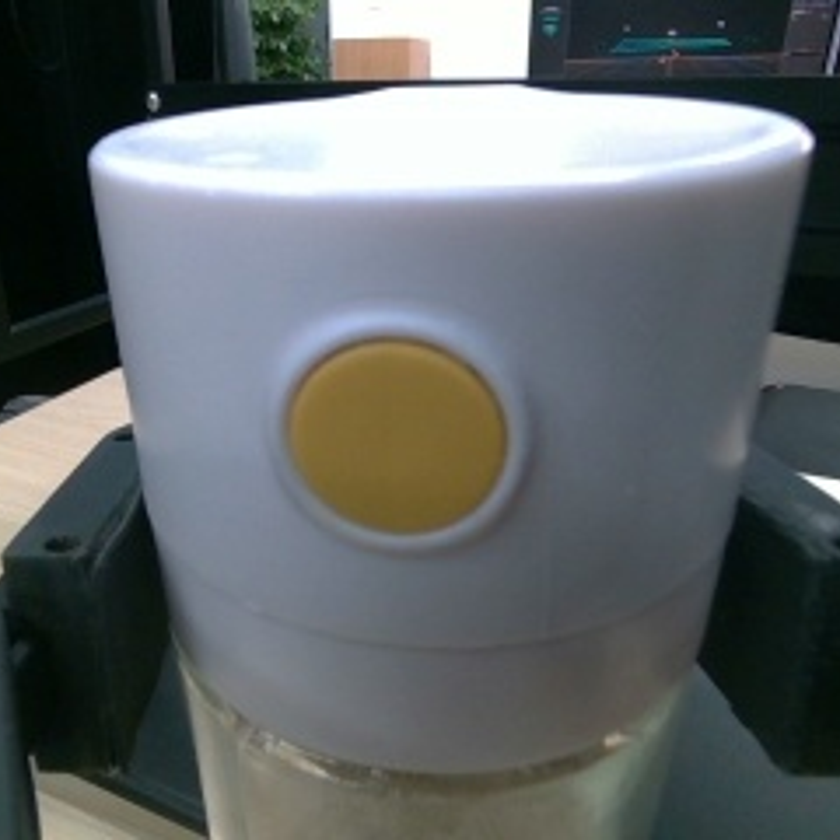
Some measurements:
What's the round yellow button's width?
Approximately 0.6 in.
Work out how far the round yellow button is from the camera's viewpoint.
Depth: 2.1 in.
How far back from the lens is the jar?
Maybe 2.1 in.
